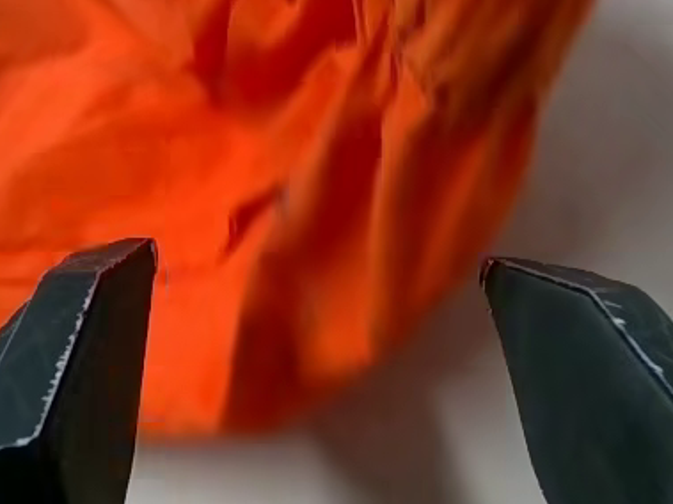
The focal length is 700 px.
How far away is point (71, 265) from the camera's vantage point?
0.256 feet

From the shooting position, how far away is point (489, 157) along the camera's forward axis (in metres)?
0.114

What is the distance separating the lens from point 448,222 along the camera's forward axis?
0.114 m

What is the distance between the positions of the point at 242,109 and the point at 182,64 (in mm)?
34

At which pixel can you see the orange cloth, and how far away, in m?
(297,118), 0.175 m

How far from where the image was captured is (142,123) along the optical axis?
0.656 ft

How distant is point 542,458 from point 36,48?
0.252 m

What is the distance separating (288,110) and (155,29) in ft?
0.238

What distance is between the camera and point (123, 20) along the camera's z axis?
0.239m

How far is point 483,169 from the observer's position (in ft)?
0.375

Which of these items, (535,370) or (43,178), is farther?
(43,178)

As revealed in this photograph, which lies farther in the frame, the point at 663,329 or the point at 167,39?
the point at 167,39

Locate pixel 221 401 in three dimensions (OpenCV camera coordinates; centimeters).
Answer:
(-2.2, 2.8, 12.9)

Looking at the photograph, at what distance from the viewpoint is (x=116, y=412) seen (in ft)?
0.245

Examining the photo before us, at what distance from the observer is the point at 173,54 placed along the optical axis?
8.38 inches

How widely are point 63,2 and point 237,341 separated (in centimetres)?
21.1

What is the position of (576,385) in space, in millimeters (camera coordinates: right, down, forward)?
(26, 15, 80)

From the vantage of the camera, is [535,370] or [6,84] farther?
[6,84]
